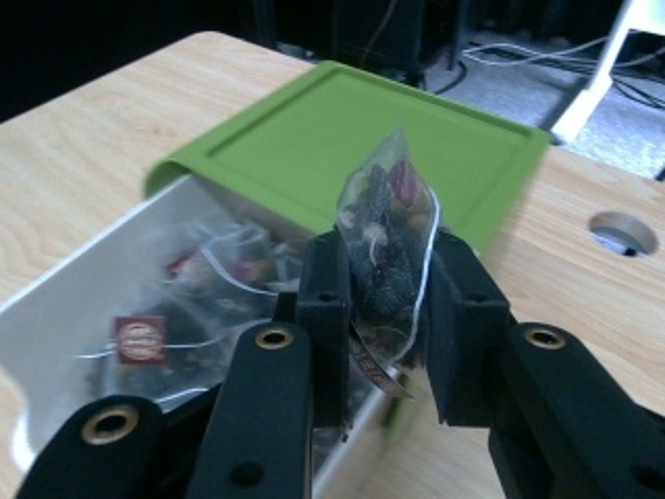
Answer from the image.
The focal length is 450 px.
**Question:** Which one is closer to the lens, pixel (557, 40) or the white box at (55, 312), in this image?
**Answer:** The white box at (55, 312).

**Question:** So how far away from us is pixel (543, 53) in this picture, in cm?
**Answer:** About 185.2 centimetres.

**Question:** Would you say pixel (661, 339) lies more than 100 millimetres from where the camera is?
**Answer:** Yes.

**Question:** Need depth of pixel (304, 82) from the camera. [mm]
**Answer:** About 254 millimetres.

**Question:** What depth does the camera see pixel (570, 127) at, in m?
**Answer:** About 1.467 metres.

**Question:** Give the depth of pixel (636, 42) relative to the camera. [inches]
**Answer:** About 66.7 inches.

